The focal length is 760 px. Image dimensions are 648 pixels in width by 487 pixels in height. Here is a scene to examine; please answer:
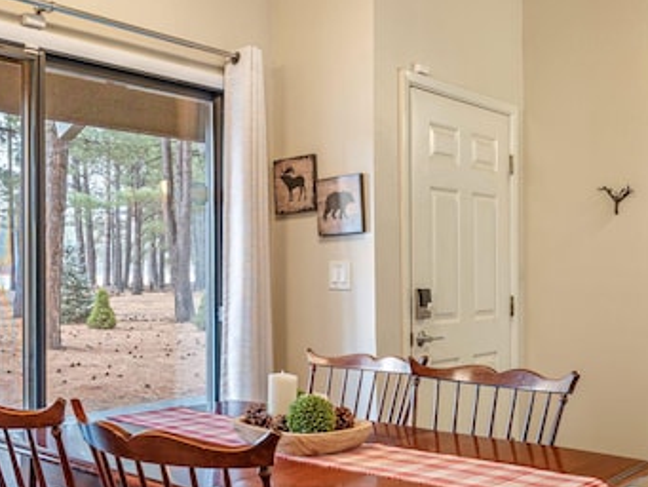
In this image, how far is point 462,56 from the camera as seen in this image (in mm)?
3631

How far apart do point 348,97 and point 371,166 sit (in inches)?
12.8

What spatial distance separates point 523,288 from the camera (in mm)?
3978

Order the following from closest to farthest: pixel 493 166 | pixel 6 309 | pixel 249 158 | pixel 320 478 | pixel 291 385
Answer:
1. pixel 320 478
2. pixel 291 385
3. pixel 6 309
4. pixel 249 158
5. pixel 493 166

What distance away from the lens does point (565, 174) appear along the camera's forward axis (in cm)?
388

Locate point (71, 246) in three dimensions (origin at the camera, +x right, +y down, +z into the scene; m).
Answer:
(-0.96, 0.01, 2.89)

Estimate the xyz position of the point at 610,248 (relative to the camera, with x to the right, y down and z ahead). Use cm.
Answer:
(140, 2, 370)

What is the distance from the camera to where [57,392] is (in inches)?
111

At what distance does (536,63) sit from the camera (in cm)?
399

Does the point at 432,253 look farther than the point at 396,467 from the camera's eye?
Yes

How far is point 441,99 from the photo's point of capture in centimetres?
349

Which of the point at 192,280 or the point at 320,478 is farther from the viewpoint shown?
the point at 192,280

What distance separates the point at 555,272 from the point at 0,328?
104 inches

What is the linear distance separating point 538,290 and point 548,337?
252 millimetres

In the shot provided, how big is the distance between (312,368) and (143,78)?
1419 millimetres

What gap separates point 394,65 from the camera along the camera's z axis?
324cm

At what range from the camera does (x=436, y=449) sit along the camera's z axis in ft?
6.14

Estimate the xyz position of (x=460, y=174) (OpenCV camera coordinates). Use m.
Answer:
(0.65, -0.33, 3.60)

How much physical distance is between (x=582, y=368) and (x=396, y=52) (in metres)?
1.83

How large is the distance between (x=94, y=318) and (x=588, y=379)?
240 cm

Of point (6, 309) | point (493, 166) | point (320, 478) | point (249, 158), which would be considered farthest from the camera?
point (493, 166)

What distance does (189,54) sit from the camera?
10.5 feet
